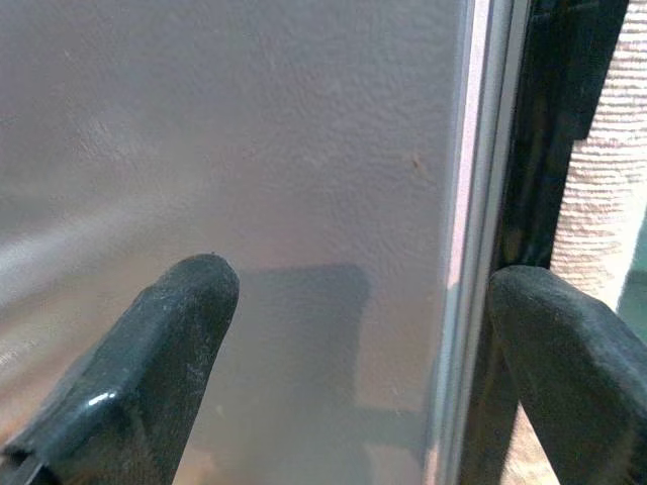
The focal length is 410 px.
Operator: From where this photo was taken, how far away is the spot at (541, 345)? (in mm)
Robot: 78 mm
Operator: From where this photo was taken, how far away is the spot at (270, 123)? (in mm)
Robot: 130 mm
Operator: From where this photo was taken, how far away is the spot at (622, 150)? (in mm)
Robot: 102 mm
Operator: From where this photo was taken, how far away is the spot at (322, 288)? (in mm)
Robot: 148 mm
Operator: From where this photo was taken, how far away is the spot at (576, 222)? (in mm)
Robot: 109 mm
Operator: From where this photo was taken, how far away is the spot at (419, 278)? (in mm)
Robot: 135 mm
